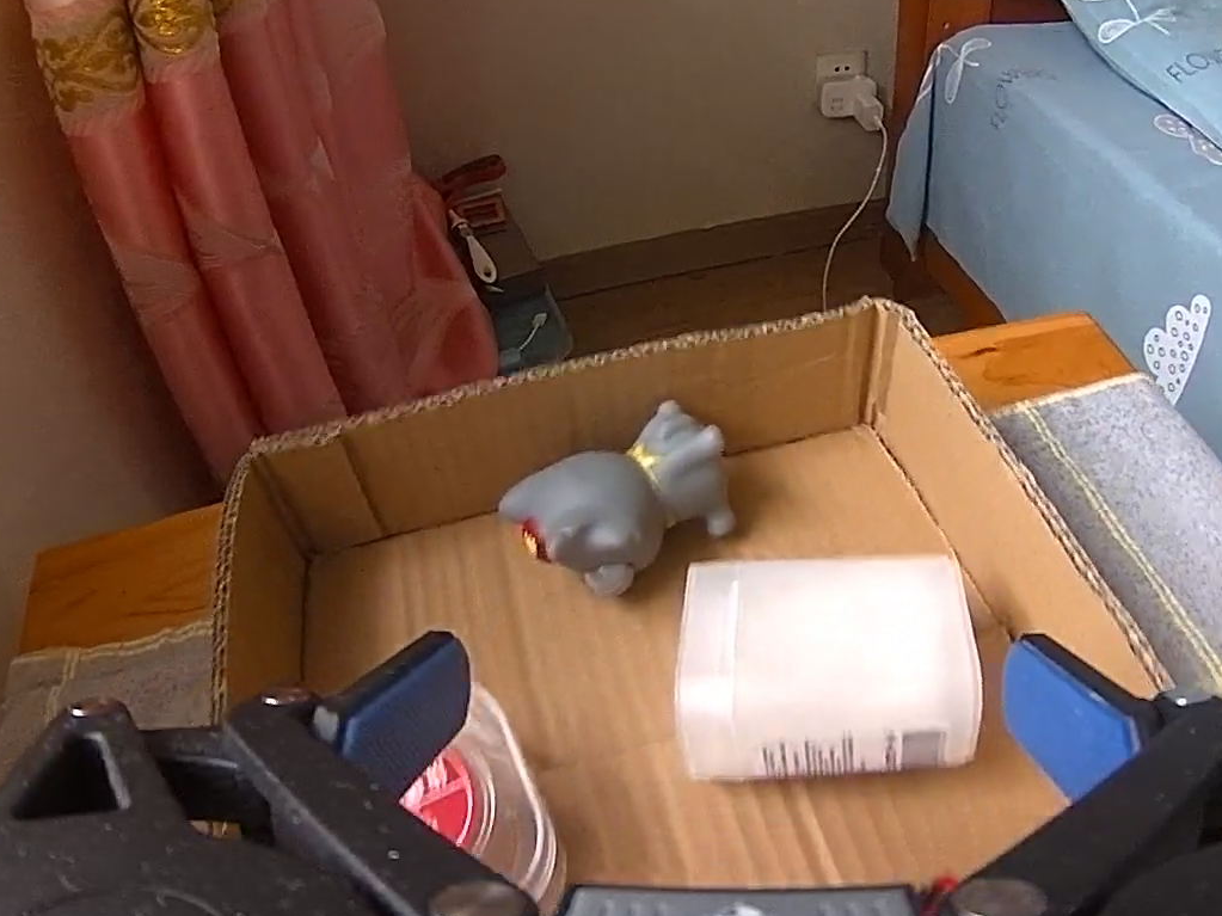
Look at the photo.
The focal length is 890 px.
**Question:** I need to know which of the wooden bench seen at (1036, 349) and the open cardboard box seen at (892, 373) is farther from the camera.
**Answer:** The wooden bench.

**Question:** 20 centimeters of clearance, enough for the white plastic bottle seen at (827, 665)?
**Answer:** Yes.

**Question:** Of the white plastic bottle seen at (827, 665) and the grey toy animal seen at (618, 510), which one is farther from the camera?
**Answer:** The grey toy animal.

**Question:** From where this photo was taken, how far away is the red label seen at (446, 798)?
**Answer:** 20.9 centimeters.

